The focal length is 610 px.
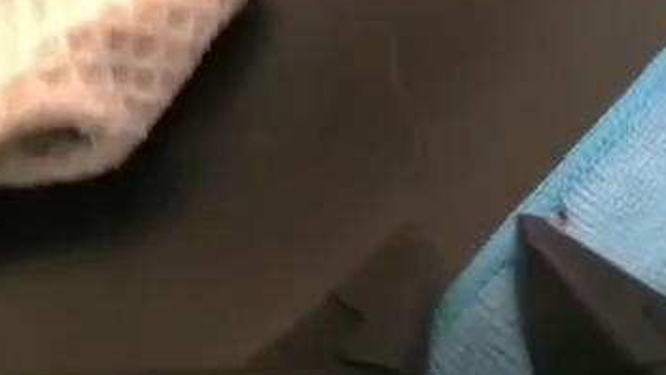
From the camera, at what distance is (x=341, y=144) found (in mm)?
137

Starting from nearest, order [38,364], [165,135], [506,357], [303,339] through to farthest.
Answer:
[303,339], [506,357], [38,364], [165,135]

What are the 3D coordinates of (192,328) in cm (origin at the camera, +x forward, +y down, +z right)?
(12.1, 2.6, -2.6)

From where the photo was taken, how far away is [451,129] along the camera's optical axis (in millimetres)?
134

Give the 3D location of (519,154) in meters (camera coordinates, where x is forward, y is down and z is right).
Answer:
(0.128, -0.007, 0.040)

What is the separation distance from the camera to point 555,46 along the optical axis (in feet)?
0.465

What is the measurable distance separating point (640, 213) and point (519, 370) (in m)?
0.039

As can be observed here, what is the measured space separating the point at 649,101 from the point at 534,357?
66 mm

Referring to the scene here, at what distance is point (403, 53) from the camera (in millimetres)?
148

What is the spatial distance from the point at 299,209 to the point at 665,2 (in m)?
0.105

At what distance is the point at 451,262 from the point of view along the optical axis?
0.118 metres

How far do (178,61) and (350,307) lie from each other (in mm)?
88

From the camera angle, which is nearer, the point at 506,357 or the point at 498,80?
the point at 506,357

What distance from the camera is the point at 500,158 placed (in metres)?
0.128

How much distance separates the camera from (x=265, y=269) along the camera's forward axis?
124mm

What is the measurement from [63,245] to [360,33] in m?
0.082

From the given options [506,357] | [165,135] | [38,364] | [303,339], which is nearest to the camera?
[303,339]

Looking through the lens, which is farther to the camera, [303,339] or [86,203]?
[86,203]

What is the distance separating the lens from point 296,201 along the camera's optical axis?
0.430 ft

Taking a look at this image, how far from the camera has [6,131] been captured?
12.3 centimetres

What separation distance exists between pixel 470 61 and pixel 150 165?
3.03 inches

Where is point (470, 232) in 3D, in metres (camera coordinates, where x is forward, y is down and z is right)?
(0.121, 0.009, 0.027)
